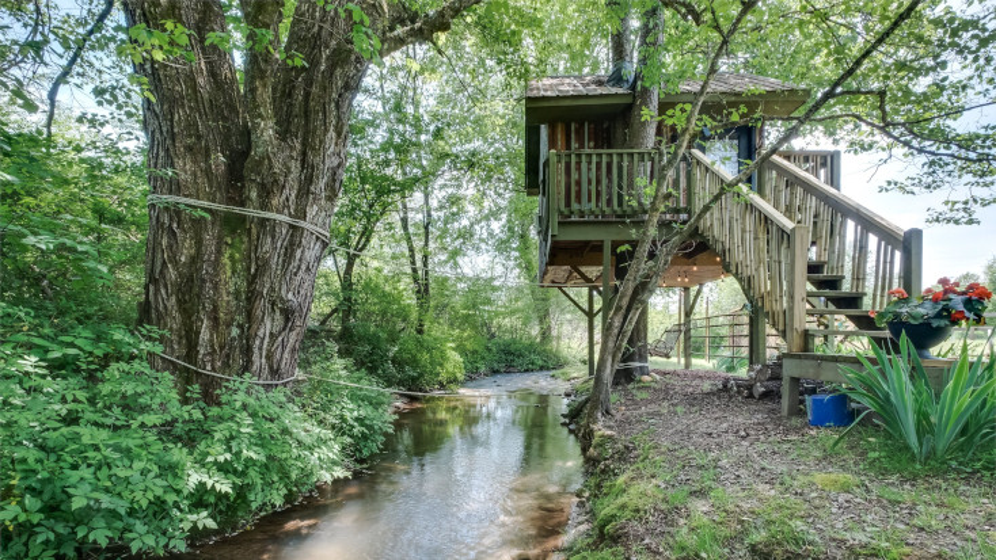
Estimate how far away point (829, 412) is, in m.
3.521
